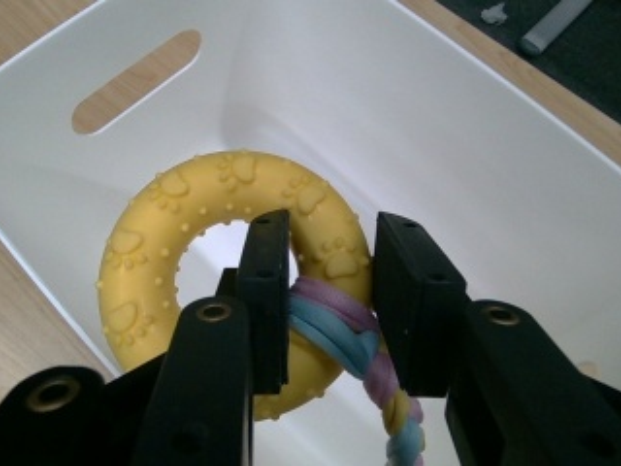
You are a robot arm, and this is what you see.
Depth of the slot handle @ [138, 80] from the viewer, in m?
0.333

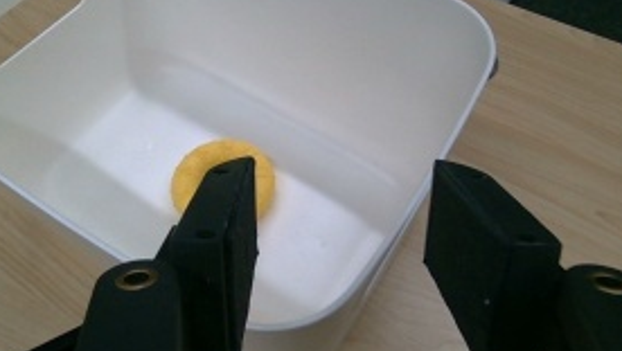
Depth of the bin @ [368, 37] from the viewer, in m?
0.284

